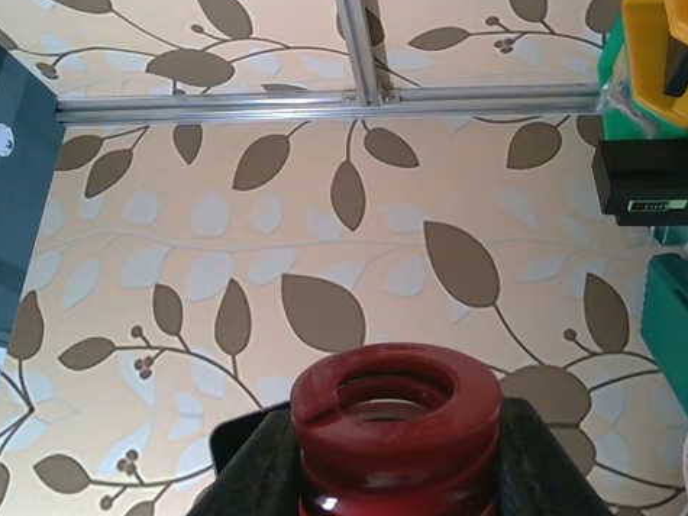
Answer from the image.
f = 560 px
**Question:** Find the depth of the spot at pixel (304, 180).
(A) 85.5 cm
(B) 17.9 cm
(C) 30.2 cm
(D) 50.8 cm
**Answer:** A

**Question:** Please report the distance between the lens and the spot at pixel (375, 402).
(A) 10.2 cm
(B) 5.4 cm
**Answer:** A

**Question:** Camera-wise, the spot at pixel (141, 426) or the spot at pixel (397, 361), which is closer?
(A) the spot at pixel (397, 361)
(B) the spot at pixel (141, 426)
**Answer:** A

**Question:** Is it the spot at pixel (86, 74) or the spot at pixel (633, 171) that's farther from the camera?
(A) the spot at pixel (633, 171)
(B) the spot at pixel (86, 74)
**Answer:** B

